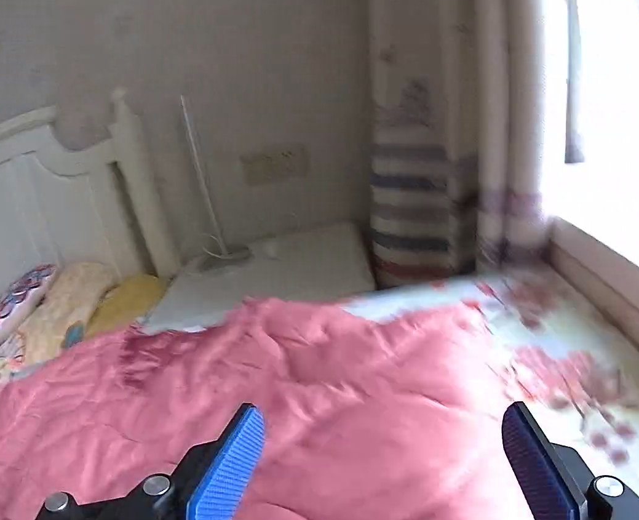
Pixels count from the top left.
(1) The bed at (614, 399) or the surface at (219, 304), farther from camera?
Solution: the surface at (219, 304)
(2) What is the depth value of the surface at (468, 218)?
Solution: ~58.7 cm
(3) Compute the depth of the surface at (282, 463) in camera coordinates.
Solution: ~20.7 cm
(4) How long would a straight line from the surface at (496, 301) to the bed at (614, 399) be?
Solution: ~16.2 cm
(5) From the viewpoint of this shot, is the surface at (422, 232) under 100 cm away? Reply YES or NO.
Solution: YES
